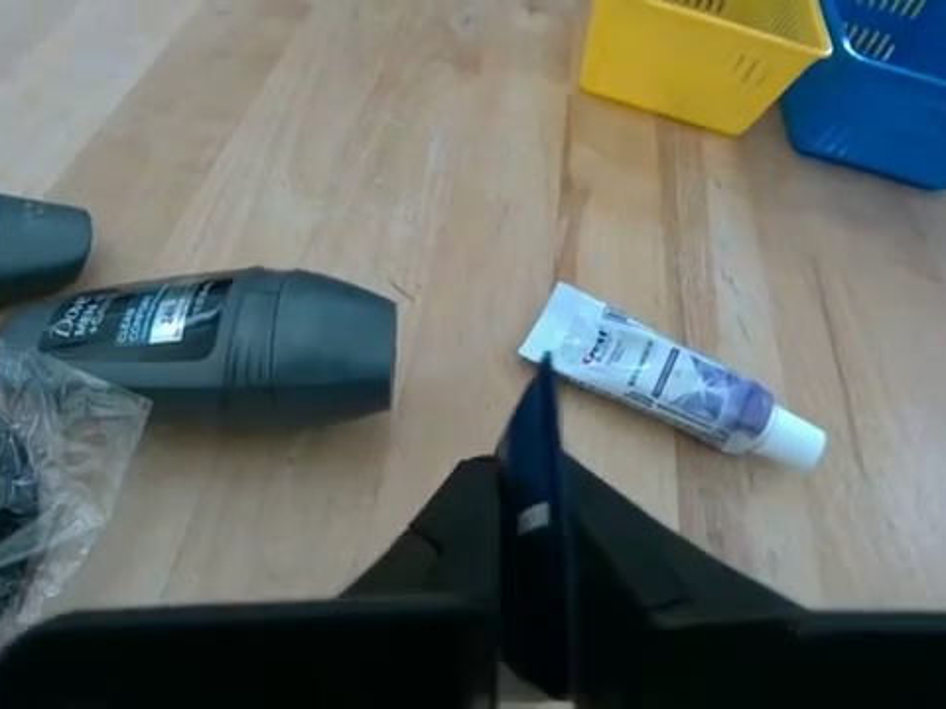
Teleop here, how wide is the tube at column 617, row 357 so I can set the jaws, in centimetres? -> Around 2.5 cm
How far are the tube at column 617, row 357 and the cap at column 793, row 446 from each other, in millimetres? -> Around 62 mm
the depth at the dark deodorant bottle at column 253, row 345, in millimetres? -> Around 157 mm
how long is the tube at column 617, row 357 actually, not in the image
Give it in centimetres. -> Around 10.0 cm
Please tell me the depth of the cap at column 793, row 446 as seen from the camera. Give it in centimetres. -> Around 20.3 cm
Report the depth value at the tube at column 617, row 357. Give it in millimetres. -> Around 213 mm
